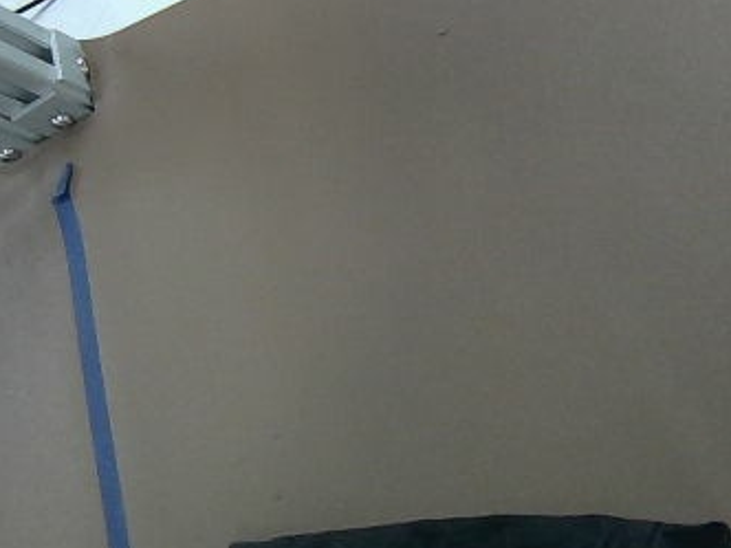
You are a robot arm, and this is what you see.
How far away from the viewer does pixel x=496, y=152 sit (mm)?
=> The camera is 346 millimetres from pixel x=496, y=152.
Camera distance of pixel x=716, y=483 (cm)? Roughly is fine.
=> It's about 28 centimetres away.
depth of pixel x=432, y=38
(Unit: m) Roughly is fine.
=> Maybe 0.37 metres.
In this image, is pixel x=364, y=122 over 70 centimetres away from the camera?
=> No
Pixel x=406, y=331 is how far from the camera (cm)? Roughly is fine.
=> It's 35 centimetres away.
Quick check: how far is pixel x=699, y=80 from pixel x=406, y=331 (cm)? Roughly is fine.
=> That's roughly 13 centimetres.
